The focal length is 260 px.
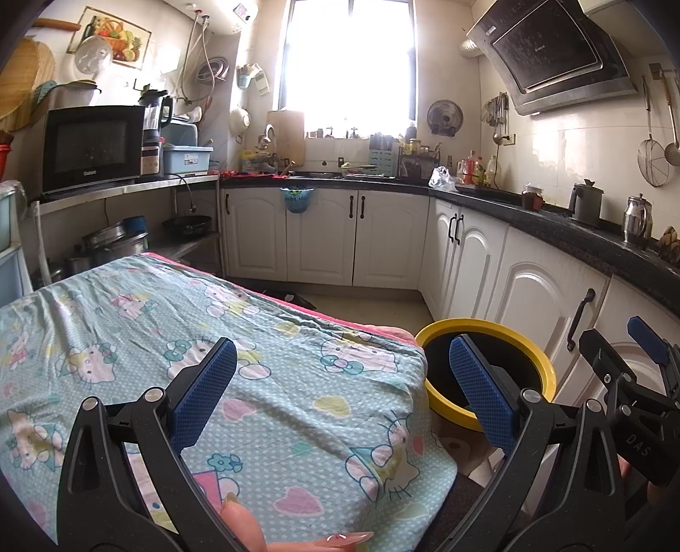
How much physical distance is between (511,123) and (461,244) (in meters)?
1.11

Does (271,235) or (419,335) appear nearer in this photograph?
(419,335)

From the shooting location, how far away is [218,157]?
1.62m

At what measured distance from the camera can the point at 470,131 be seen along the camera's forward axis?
1.70 m

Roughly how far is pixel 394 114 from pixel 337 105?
458mm

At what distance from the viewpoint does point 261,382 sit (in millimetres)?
258

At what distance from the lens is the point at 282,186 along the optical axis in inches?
56.19

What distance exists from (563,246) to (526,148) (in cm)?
120.6

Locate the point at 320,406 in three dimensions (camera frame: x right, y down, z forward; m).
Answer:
(-0.019, 0.134, 0.233)

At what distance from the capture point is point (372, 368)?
29.2 cm

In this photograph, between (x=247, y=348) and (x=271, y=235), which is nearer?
(x=247, y=348)

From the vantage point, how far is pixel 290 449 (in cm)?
18.3

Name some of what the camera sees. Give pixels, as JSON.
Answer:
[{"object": "microwave", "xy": [92, 147]}]

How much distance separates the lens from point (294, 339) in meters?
0.34

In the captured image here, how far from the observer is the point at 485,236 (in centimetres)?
77.3

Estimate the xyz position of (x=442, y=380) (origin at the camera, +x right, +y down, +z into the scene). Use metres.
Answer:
(0.218, 0.235, 0.493)

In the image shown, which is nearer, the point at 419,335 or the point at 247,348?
the point at 247,348

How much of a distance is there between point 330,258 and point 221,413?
4.554ft
